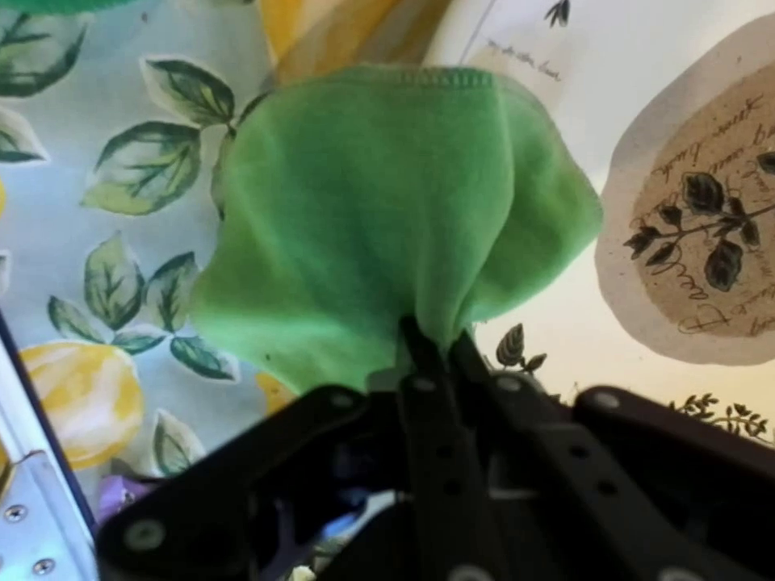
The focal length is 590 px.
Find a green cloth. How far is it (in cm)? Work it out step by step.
Pixel: (411, 202)
Edge pixels: (292, 86), (446, 346)
Apparent size = √((446 − 292)² + (346 − 86)²) = 302 px
True size ≈ 7.8 cm
Depth = focal length × true size / apparent size = 590 × 7.8 / 302 = 15.2 cm
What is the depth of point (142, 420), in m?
0.278
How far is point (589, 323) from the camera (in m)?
0.252
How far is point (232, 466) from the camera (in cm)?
10.0
